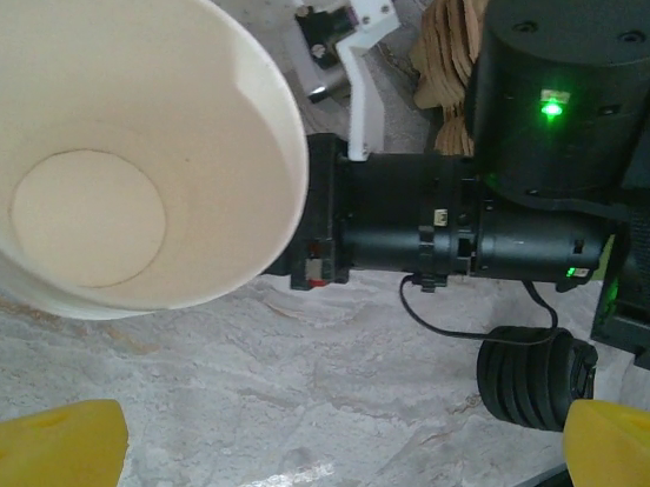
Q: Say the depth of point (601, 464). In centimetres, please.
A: Depth: 7.9 centimetres.
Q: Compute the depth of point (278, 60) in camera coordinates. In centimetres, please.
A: Roughly 34.3 centimetres.
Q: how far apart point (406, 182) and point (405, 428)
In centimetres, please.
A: ~24.2 centimetres
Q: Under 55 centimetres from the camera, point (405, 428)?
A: yes
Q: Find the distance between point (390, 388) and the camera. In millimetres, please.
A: Around 362 millimetres.
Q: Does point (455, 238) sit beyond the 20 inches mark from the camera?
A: no
